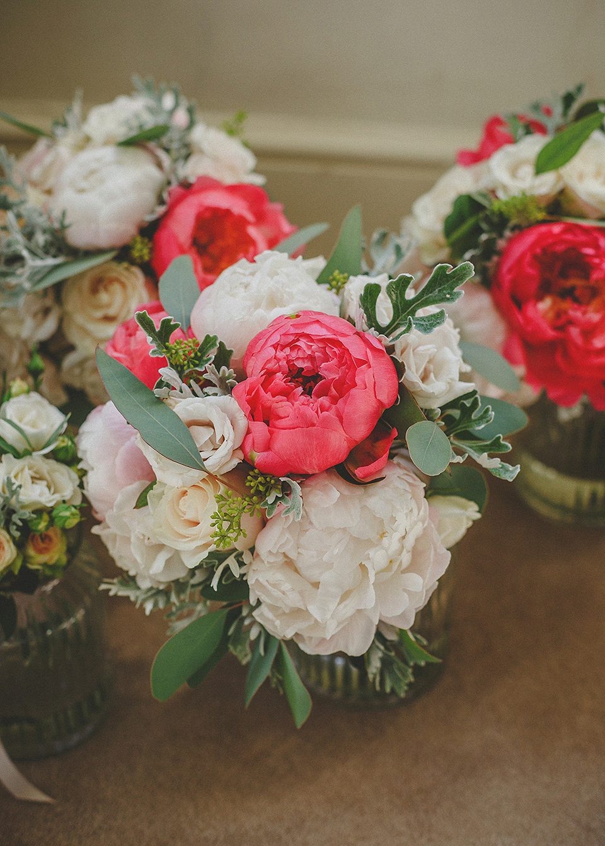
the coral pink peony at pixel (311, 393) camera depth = 0.538 metres
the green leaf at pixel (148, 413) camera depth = 0.540 metres
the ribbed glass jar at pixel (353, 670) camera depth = 0.723 metres
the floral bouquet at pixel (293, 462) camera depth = 0.526 metres
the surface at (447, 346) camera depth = 0.562 metres
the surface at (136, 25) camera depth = 0.953 metres
